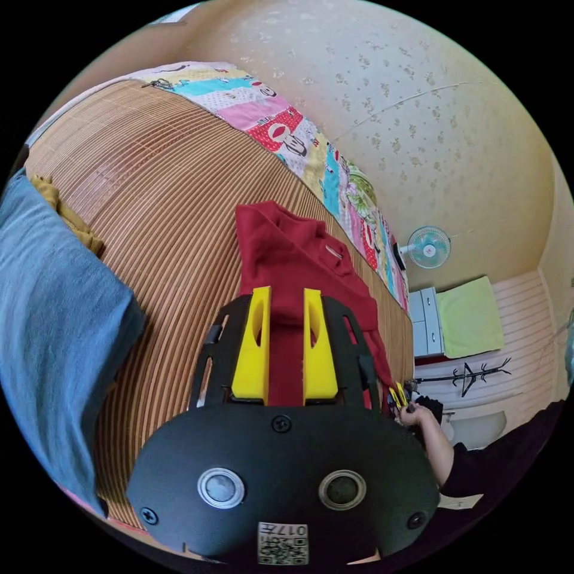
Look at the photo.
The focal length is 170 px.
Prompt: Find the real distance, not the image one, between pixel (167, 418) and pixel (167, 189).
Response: around 32.2 cm

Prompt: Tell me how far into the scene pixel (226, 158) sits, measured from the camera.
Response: around 27.8 cm

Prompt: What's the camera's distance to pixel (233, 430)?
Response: around 4.2 cm

